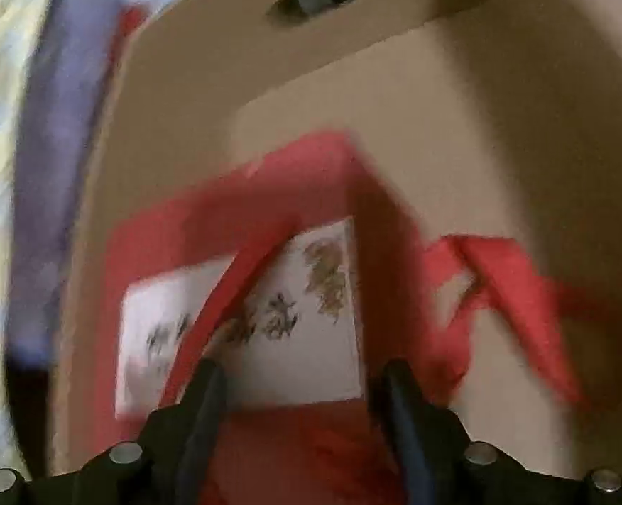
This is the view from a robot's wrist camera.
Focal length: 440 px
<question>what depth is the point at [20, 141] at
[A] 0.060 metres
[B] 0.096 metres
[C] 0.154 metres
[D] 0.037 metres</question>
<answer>C</answer>
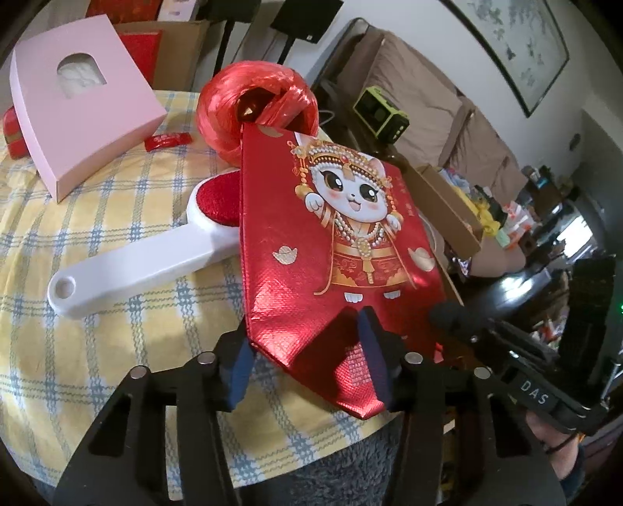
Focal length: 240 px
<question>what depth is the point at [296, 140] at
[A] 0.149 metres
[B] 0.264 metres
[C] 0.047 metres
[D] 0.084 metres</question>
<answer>A</answer>
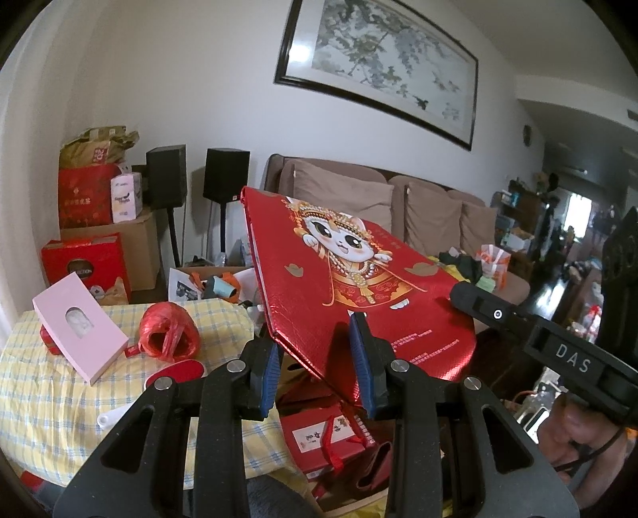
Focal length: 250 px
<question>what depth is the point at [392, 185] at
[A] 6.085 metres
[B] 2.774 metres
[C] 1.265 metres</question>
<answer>C</answer>
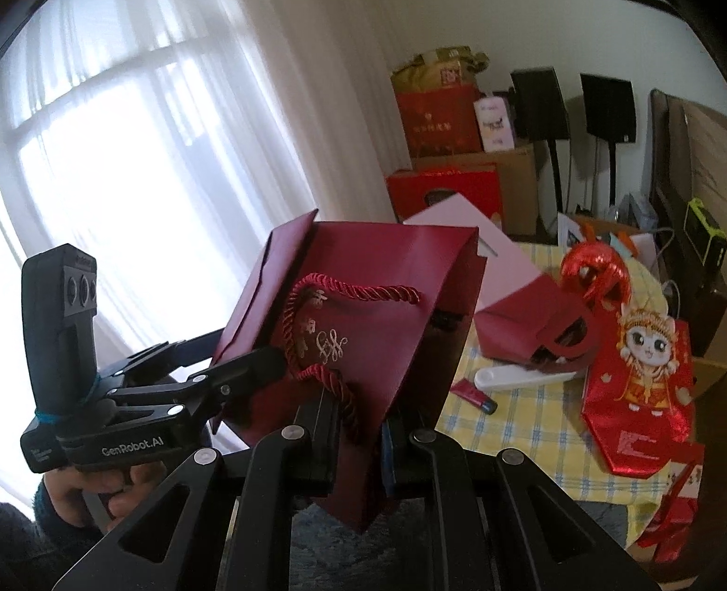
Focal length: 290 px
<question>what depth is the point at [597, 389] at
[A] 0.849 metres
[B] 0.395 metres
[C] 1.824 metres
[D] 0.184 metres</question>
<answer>D</answer>
